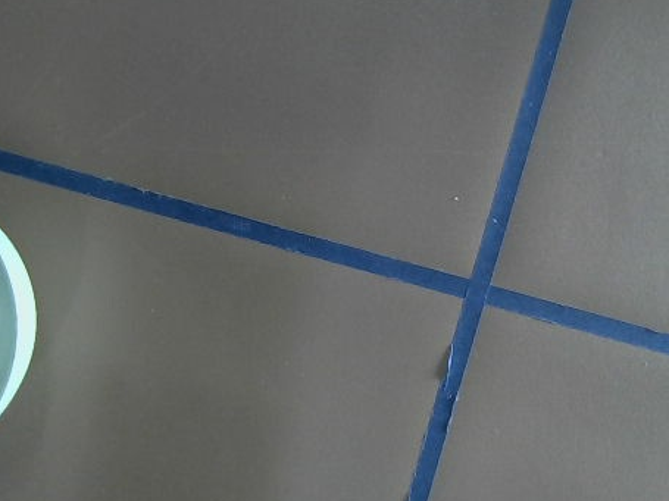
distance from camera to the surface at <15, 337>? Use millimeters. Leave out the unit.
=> 308
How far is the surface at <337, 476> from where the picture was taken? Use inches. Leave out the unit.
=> 13.2
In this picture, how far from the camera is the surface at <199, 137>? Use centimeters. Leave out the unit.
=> 33.5
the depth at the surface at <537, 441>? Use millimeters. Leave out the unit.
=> 331
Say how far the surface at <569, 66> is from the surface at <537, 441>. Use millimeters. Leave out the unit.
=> 185
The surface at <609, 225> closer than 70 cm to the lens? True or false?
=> true
